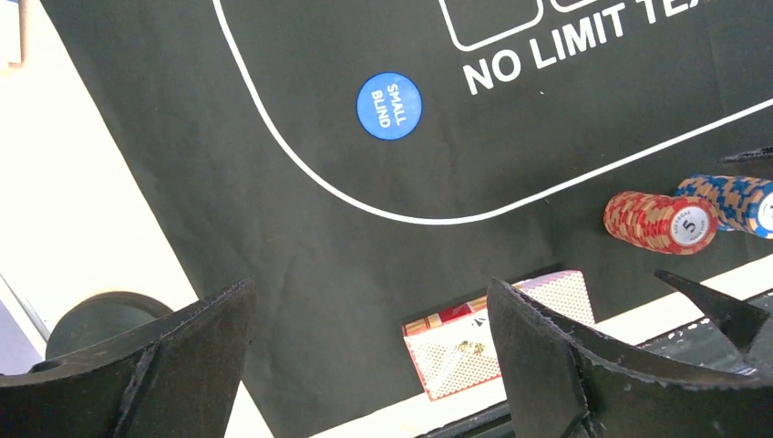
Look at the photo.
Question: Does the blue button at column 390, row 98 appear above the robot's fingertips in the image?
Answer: yes

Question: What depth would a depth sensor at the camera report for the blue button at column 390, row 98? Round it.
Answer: 0.29 m

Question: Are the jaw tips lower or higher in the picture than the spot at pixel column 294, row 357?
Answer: higher

